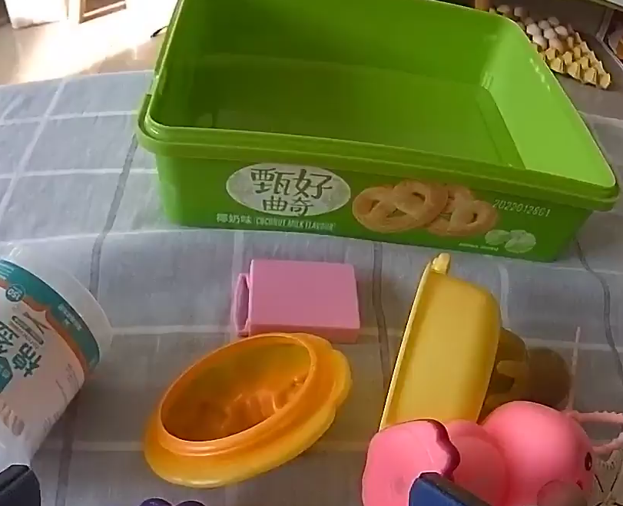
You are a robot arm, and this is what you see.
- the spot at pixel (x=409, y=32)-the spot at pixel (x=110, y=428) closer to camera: The spot at pixel (x=110, y=428).
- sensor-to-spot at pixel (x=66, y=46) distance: 104.6 cm.
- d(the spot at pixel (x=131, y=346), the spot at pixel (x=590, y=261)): 27.6 cm.
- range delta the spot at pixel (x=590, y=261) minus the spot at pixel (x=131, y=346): 8.4 cm.
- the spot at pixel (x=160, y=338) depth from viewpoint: 25.5 cm.
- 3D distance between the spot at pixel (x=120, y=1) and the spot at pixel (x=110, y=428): 114.0 cm.
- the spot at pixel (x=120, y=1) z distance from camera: 112.1 cm.
